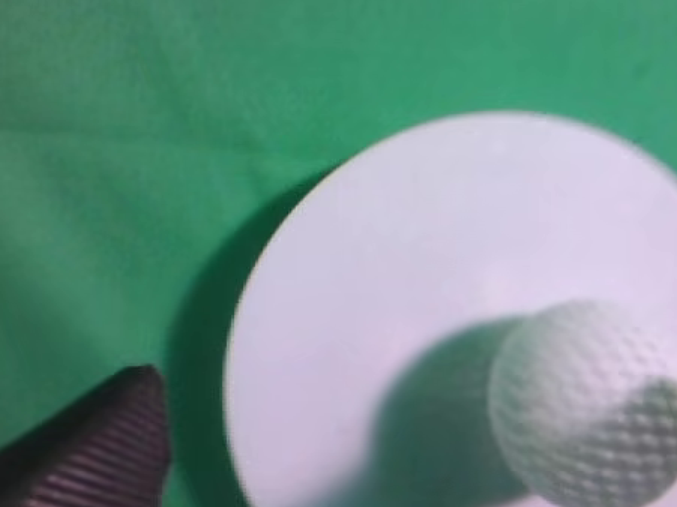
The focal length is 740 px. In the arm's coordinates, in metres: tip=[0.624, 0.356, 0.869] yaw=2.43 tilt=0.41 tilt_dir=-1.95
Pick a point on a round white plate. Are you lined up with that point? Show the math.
Round white plate: at (398, 300)
Where the gripper would land: (467, 371)
Error right in the picture ≈ -0.017 m
Error up in the picture ≈ 0.016 m
Picture right, in the arm's axes = (cos(yaw), sin(yaw)) = (cos(2.43), sin(2.43)) = (-0.757, 0.653)
Picture up, in the arm's axes = (-sin(yaw), cos(yaw)) = (-0.653, -0.757)
Move = error right * picture right + error up * picture up = -0.017 * (-0.757, 0.653) + 0.016 * (-0.653, -0.757) = (0.002, -0.023) m
Goal = tip + move = (0.624, 0.356) + (0.002, -0.023) = (0.626, 0.333) m
Length of the move = sqrt(0.002^2 + (-0.023)^2) = 0.023 m
Lined up (within 0.02 m)? 0.023 >= 0.02, so no
